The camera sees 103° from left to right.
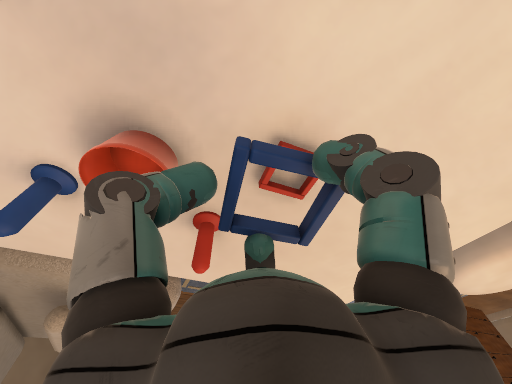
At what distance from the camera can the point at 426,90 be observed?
0.748 ft

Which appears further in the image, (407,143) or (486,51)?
(407,143)

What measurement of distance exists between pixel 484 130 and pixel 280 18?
0.976 ft

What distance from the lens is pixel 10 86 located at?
0.207 meters

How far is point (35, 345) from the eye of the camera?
8.735ft

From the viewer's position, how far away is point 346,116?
0.244m

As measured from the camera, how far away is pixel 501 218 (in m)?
0.392

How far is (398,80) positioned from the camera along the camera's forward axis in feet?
0.721

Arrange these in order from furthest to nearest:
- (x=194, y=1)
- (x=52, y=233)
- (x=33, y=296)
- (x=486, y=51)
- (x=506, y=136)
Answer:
(x=33, y=296) → (x=52, y=233) → (x=506, y=136) → (x=486, y=51) → (x=194, y=1)

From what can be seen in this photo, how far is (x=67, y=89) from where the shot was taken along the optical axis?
8.31 inches

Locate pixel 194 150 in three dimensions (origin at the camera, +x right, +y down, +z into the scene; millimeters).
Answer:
(-80, -54, 265)

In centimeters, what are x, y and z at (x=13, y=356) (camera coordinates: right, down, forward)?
(-181.1, 122.9, 151.8)

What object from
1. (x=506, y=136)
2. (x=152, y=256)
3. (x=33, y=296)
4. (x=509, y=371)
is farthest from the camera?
(x=509, y=371)

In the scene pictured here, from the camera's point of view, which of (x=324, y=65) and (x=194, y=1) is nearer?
(x=194, y=1)

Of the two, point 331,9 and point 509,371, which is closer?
point 331,9

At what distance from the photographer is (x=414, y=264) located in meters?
0.053

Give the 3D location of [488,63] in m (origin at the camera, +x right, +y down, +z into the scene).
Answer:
(0.243, -0.135, 0.213)

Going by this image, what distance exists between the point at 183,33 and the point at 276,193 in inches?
8.80

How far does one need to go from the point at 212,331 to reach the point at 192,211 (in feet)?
1.080

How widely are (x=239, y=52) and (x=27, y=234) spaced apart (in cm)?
47.2

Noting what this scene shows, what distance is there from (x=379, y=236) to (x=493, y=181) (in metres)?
0.437

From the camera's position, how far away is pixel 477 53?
206 millimetres

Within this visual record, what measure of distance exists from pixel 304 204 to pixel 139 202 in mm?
297
